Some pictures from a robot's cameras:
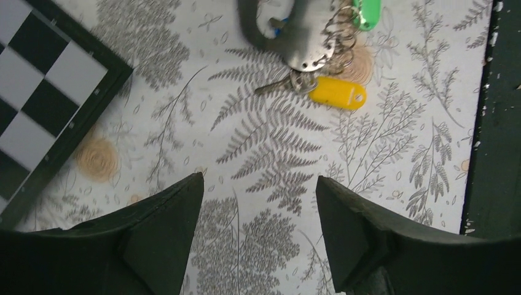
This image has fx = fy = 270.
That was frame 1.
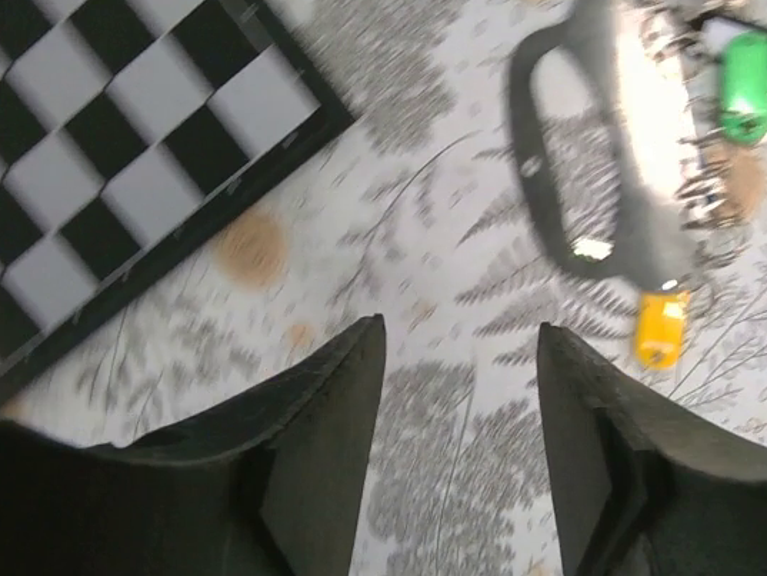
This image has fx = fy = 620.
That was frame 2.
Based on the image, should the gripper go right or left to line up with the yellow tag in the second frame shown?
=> right
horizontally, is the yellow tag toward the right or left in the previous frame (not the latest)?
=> right
